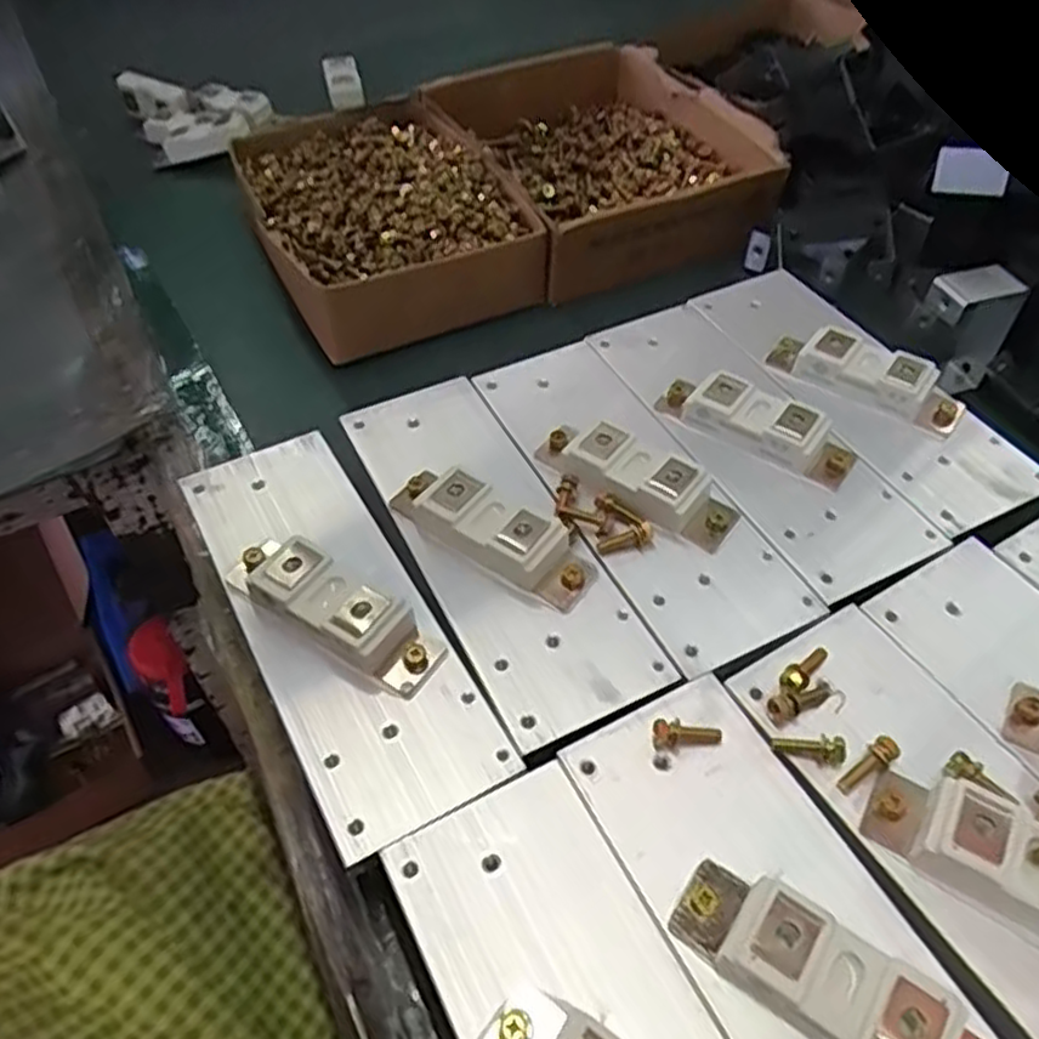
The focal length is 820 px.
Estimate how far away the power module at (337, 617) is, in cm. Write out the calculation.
Edges: (244, 549), (432, 671)
Physical span ≈ 8.4 cm
Span in the image = √((432 - 244)² + (671 - 549)²) = 224 px
Distance = focal length × physical span / span in the image = 820 × 8.4 / 224 = 30.8 cm
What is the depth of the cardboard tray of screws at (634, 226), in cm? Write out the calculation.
Edges: (420, 91), (788, 171)
Physical span ≈ 26.3 cm
Span in the image = √((788 - 420)² + (171 - 91)²) = 377 px
Distance = focal length × physical span / span in the image = 820 × 26.3 / 377 = 57.2 cm
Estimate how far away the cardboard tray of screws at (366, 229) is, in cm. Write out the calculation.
Edges: (270, 266), (518, 188)
Physical span ≈ 16.9 cm
Span in the image = √((518 - 270)² + (266 - 188)²) = 260 px
Distance = focal length × physical span / span in the image = 820 × 16.9 / 260 = 53.3 cm
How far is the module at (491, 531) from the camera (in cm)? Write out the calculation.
Edges: (412, 476), (590, 583)
Physical span ≈ 8.3 cm
Span in the image = √((590 - 412)² + (583 - 476)²) = 208 px
Distance = focal length × physical span / span in the image = 820 × 8.3 / 208 = 32.7 cm
